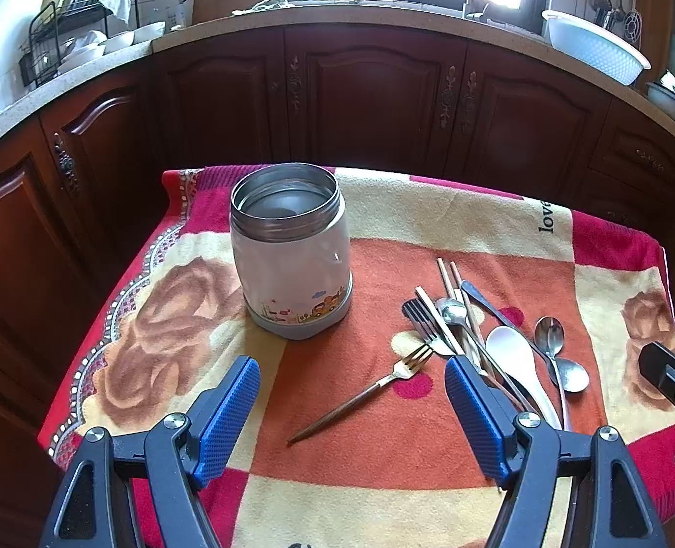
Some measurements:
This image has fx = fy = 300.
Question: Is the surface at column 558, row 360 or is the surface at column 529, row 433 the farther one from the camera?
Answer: The surface at column 558, row 360

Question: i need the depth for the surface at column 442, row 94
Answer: 57.5 cm

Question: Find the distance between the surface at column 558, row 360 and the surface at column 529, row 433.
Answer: 25.9 cm

